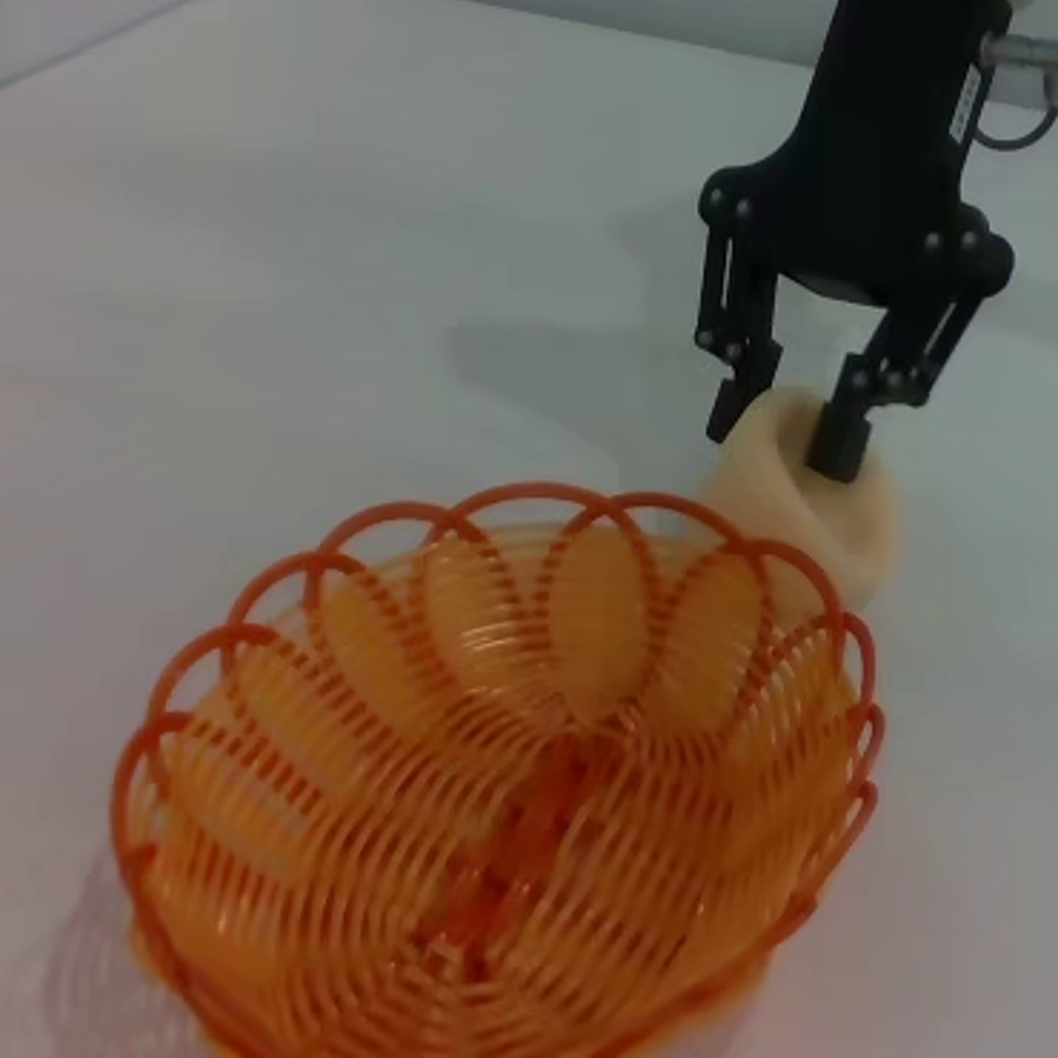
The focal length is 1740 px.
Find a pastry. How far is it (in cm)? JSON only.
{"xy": [816, 510], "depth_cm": 45.5}
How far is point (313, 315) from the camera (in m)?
0.58
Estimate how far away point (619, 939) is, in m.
0.34
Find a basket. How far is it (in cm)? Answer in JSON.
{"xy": [504, 810], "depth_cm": 36.2}
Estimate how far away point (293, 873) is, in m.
0.33
